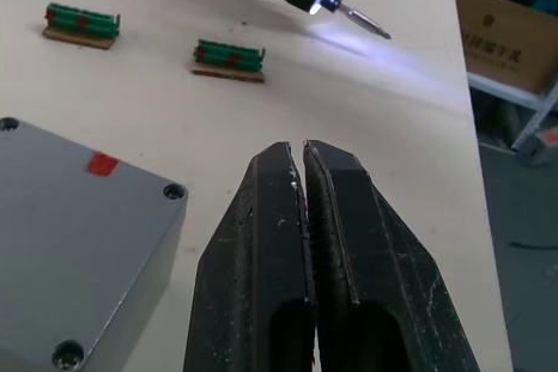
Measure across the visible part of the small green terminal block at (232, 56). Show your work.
Real span ≈ 4.9 cm
Edge pixels: (194, 50), (263, 61)
Span in pixels = √((263 - 194)² + (61 - 50)²) = 70 px
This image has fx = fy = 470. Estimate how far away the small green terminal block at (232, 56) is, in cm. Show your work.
Distance from the camera = focal length · real span / span in pixels = 470 · 4.9 / 70 = 32.9 cm
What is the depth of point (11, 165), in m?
0.158
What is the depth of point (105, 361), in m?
0.138
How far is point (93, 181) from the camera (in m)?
0.161
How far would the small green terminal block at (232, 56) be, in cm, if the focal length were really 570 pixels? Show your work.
Distance from the camera = focal length · real span / span in pixels = 570 · 4.9 / 70 = 39.9 cm
